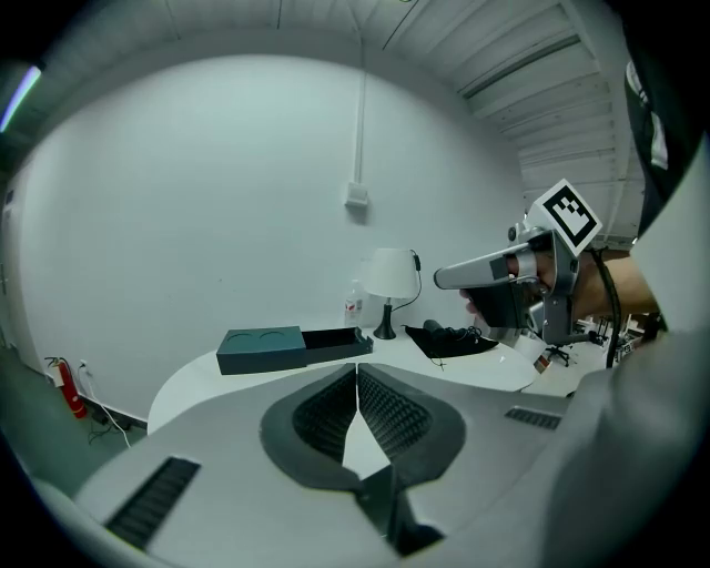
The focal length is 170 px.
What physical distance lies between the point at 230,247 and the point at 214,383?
1.537 feet

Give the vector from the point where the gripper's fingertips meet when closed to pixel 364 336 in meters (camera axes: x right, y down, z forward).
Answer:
(0.040, 0.165, 0.567)

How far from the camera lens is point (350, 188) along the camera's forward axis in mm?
606

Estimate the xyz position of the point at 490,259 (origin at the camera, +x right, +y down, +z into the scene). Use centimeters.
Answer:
(13.1, -2.4, 13.2)

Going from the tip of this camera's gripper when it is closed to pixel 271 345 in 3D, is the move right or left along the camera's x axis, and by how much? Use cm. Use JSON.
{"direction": "left", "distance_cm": 24.1}

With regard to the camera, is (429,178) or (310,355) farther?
(429,178)

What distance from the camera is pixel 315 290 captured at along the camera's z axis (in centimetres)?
67.9

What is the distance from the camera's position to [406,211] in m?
0.749

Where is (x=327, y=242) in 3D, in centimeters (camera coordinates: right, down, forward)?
(-10.2, -17.1, 66.3)

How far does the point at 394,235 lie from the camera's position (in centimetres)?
75.0

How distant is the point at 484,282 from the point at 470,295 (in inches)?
1.66

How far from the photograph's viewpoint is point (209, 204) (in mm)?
488

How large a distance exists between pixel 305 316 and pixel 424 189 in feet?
2.804

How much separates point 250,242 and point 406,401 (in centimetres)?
68.7

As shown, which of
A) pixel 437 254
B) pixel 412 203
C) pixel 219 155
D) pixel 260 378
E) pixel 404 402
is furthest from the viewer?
pixel 437 254

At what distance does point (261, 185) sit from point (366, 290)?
0.576m

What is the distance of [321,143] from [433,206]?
62.9 centimetres

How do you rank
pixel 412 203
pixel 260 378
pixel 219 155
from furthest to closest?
pixel 412 203 → pixel 219 155 → pixel 260 378

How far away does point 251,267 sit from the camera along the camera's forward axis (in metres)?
0.587

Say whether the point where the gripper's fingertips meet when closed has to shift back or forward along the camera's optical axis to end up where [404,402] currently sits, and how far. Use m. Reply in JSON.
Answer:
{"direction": "back", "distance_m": 0.045}

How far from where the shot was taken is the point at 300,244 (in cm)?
63.1

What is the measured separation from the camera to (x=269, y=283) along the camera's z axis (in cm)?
61.7

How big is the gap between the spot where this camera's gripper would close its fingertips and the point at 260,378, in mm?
422

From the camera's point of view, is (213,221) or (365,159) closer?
(213,221)

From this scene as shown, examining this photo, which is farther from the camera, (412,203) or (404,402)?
(412,203)

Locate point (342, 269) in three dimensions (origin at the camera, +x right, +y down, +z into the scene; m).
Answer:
(-0.045, -0.065, 0.701)

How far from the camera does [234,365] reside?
1.212ft
